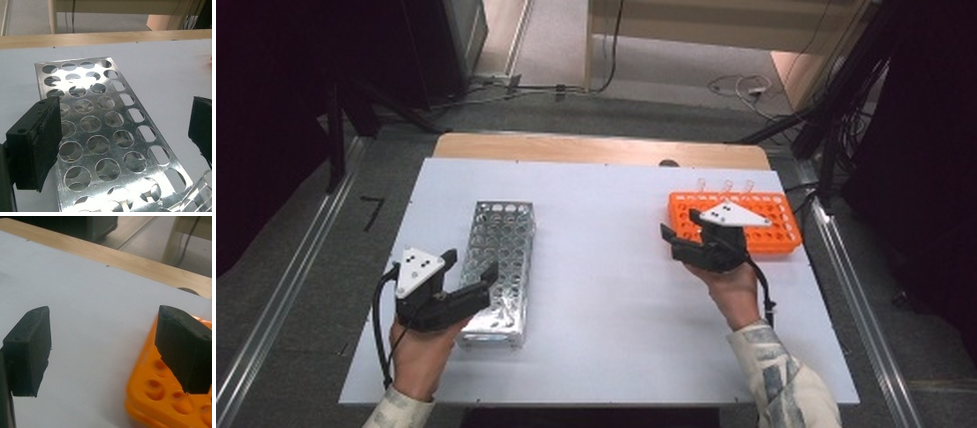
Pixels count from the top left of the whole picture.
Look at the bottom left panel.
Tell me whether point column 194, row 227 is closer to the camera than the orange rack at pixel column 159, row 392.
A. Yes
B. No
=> B
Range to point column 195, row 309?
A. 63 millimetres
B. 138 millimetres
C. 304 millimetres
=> C
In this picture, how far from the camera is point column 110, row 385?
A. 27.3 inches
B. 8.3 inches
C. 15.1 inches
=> B
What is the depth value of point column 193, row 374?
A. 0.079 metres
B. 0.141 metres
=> A
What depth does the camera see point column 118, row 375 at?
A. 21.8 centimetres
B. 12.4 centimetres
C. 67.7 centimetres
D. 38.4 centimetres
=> A
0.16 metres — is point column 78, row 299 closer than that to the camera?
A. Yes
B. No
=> B
